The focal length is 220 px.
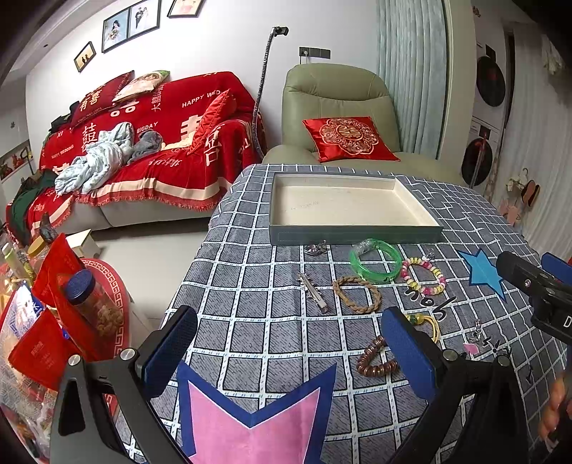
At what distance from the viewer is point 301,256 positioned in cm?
30.5

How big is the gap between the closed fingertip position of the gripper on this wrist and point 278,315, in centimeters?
11.2

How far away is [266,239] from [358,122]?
3.526 ft

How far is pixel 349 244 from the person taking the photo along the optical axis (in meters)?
0.33

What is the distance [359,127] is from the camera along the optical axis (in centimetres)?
103.4

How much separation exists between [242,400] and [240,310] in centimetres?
10.4

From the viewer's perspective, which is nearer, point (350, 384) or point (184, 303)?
point (350, 384)

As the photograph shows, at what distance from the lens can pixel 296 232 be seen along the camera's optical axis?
0.31 m

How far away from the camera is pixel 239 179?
55.5 centimetres

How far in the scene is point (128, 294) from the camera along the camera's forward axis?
53.2 centimetres

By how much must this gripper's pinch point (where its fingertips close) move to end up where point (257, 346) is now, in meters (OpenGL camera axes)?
(-0.031, -0.068, -0.074)

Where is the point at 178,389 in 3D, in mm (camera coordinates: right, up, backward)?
(-104, -138, -158)

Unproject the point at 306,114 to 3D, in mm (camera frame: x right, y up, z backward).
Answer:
(105, 780, -1162)

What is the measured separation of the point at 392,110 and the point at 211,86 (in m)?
1.28

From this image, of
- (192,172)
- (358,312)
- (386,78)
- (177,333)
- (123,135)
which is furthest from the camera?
(386,78)

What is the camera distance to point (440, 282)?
0.833 feet

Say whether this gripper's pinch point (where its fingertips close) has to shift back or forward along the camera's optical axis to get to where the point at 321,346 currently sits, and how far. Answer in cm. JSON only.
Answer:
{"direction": "forward", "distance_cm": 7.1}

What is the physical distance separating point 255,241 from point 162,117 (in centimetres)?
157.3

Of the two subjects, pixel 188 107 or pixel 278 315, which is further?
pixel 188 107

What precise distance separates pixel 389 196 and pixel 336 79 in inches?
45.35

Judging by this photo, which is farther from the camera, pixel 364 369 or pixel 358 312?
pixel 358 312

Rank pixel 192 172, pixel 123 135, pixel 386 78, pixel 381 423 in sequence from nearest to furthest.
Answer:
pixel 381 423 → pixel 192 172 → pixel 123 135 → pixel 386 78

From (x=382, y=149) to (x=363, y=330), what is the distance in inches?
41.40

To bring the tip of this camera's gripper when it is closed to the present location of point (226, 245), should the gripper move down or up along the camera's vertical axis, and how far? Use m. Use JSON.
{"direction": "up", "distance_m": 0.033}

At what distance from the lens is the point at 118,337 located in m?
0.37

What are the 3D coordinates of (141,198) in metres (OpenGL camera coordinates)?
(-0.778, 0.244, -0.961)

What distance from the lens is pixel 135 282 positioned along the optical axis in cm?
97.5
